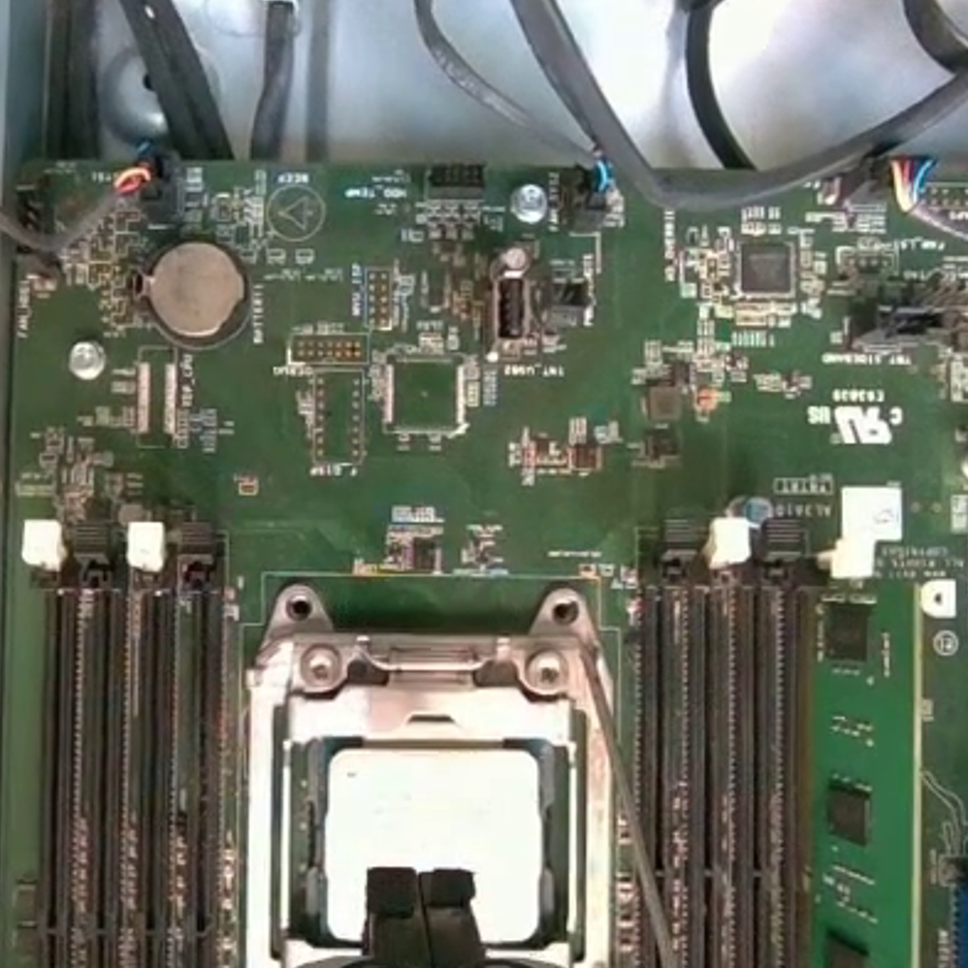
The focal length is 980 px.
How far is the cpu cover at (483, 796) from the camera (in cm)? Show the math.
True span ≈ 8.0 cm
Edge pixels: (246, 794), (628, 798)
Span in the image = √((628 − 246)² + (798 − 794)²) = 382 px
Distance from the camera = focal length × true span / span in the image = 980 × 8.0 / 382 = 20.5 cm
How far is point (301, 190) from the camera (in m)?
0.212
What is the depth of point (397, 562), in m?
0.207
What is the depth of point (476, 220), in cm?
21.2
